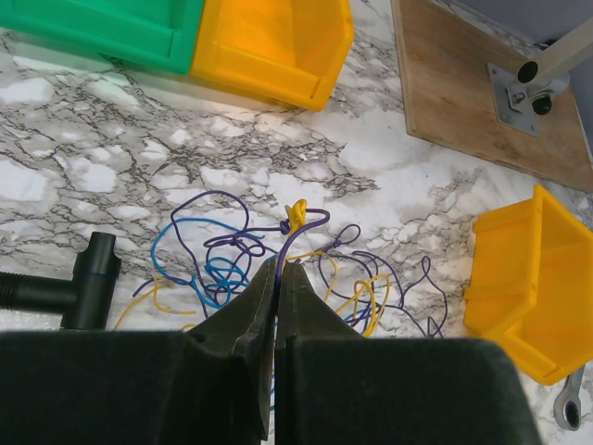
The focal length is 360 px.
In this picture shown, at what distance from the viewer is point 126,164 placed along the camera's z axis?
260 mm

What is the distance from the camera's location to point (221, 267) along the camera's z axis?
275 mm

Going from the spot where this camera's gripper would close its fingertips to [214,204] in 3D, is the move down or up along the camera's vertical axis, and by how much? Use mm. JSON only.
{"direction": "up", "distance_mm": 36}

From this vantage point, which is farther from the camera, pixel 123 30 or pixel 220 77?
pixel 220 77

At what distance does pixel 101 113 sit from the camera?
26.0 centimetres

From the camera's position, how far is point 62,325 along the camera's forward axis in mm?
205

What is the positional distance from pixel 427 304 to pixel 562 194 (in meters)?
0.385

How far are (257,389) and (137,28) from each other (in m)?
0.259

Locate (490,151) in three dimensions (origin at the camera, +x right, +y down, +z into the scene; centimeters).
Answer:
(25.6, -10.1, 48.1)

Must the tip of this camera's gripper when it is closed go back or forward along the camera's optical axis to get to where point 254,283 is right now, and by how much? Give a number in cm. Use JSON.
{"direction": "back", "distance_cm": 3.3}

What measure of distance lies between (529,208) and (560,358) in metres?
0.164

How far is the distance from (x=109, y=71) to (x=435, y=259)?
0.350 meters

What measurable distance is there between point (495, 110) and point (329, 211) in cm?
34.0

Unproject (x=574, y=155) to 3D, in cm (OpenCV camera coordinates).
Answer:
(47.0, -12.2, 61.1)

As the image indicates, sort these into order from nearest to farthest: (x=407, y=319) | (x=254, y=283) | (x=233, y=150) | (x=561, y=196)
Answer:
1. (x=254, y=283)
2. (x=233, y=150)
3. (x=407, y=319)
4. (x=561, y=196)

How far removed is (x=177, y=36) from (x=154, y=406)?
0.908ft

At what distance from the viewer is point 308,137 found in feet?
1.143

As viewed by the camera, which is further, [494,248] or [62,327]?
[494,248]

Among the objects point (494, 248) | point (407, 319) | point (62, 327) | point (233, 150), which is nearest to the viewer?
point (62, 327)

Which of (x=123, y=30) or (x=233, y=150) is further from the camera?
(x=233, y=150)

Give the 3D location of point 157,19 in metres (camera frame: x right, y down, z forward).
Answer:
(-0.117, -0.172, 0.297)

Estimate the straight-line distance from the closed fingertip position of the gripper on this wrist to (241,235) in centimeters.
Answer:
14.6

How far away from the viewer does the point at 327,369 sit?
3.1cm

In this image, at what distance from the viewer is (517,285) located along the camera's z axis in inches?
13.67

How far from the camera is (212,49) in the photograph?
0.868ft

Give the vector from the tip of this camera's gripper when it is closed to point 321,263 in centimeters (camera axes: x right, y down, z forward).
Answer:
(2.6, 1.4, 17.1)

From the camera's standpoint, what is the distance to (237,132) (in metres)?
0.312
